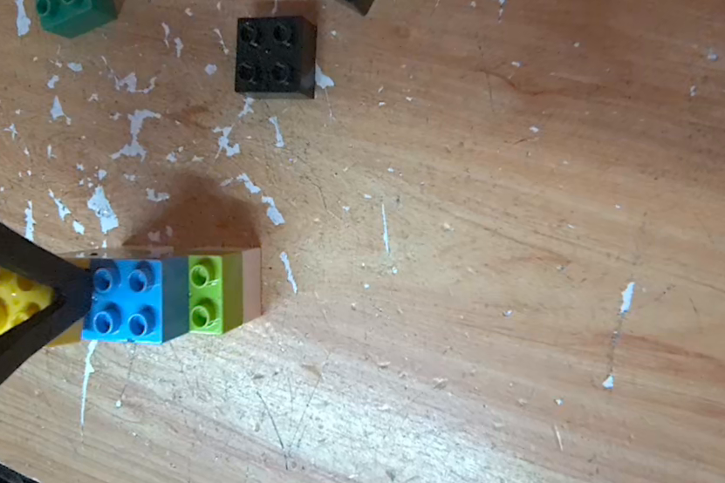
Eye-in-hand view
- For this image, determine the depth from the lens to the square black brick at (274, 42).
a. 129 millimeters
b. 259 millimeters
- b
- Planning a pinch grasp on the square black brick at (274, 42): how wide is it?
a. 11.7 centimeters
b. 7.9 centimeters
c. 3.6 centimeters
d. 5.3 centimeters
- c
